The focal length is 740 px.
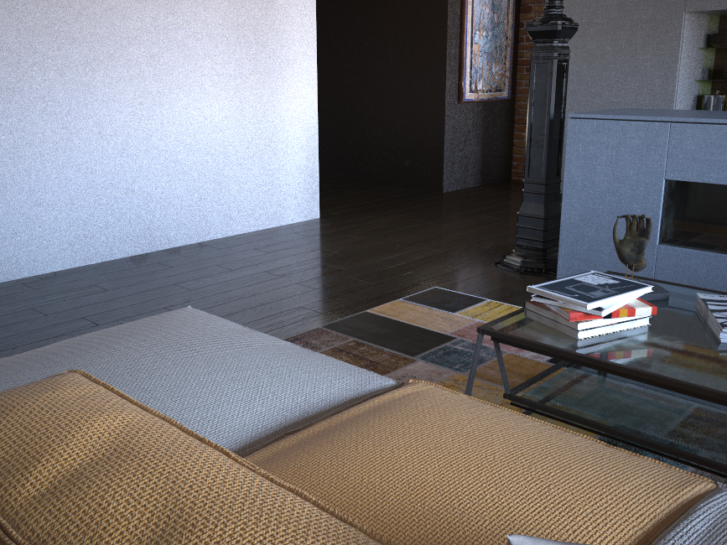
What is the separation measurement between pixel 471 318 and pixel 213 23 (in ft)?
8.33

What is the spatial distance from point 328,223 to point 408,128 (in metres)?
1.80

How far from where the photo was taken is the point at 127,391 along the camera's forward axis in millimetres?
1560

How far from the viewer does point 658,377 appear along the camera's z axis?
163 cm

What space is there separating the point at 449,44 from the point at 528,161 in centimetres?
262

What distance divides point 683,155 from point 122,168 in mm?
2932

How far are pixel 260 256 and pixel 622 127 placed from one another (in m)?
2.09

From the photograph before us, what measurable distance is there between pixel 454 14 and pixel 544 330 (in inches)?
192

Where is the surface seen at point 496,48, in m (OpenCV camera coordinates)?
(1.18, -1.99, 6.66)

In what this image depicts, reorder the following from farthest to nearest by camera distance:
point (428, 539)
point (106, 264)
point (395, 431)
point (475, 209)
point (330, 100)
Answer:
point (330, 100) > point (475, 209) > point (106, 264) > point (395, 431) > point (428, 539)

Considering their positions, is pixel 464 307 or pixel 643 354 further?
pixel 464 307

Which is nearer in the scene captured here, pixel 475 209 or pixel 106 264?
pixel 106 264

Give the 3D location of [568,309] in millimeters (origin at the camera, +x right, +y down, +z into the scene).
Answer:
(512, 93, 1872)

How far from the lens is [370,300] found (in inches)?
139

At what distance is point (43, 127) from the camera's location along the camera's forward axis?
3.85 m

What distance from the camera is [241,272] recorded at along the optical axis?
4015 mm

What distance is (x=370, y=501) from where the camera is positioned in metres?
1.16

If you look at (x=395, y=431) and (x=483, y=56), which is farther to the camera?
(x=483, y=56)

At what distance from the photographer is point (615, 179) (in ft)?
11.5

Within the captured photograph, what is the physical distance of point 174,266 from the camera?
13.6ft

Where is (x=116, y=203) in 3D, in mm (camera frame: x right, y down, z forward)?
(-1423, -398, 4234)

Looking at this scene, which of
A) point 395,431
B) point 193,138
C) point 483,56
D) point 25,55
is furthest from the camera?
point 483,56

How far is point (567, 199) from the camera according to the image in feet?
12.1
